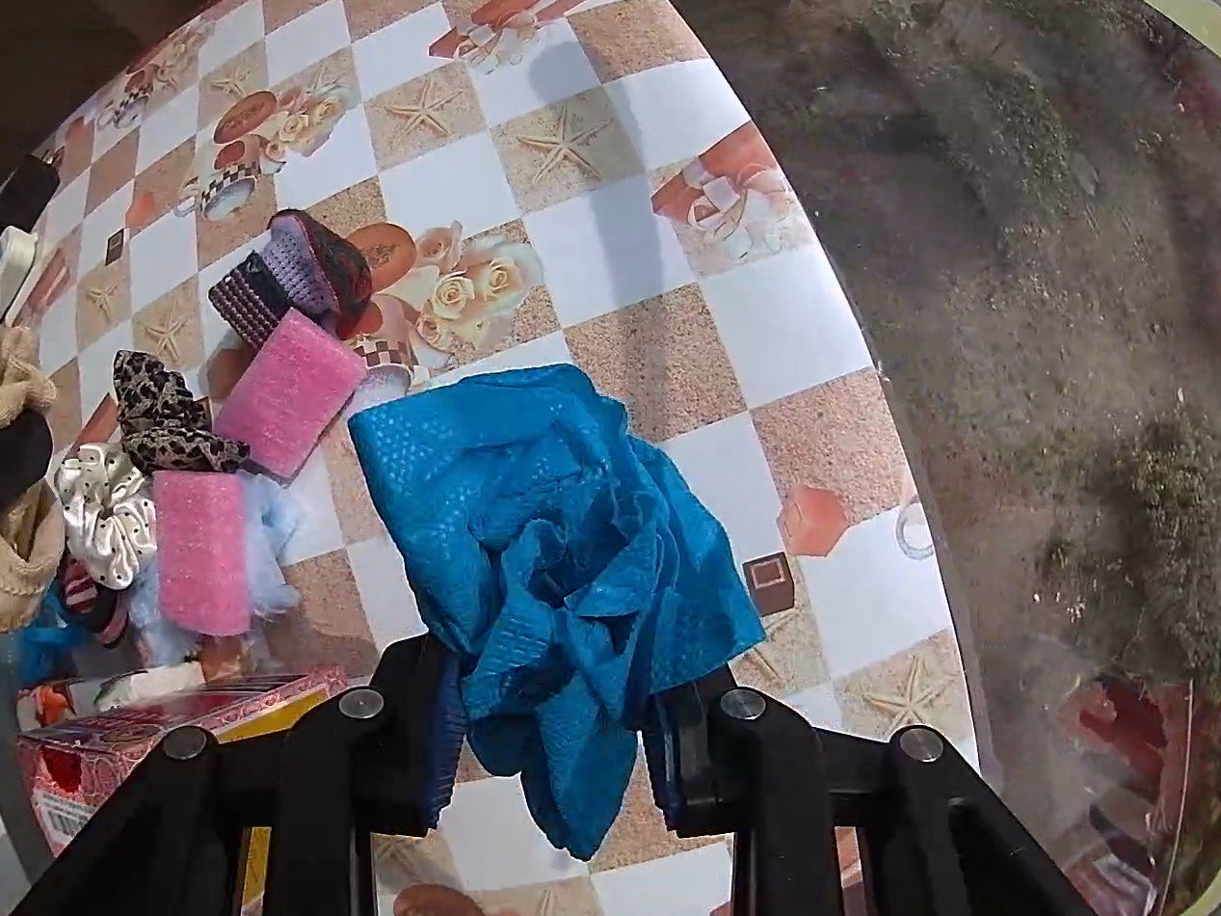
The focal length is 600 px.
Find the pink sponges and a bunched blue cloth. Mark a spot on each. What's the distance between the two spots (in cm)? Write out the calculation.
Pink sponges: at (293, 401), depth ≈ 25.7 cm
Bunched blue cloth: at (547, 513), depth ≈ 9.4 cm
Offset in the image plane ≈ 12.3 cm
Depth offset = 25.7 - 9.4 = 16.3 cm
Straight-line distance = √(offset in the image plane² + depth offset²) = √(12.3² + 16.3²) = 20.4 cm
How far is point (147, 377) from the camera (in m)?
0.252
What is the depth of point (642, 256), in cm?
26.9
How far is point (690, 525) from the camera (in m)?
0.093
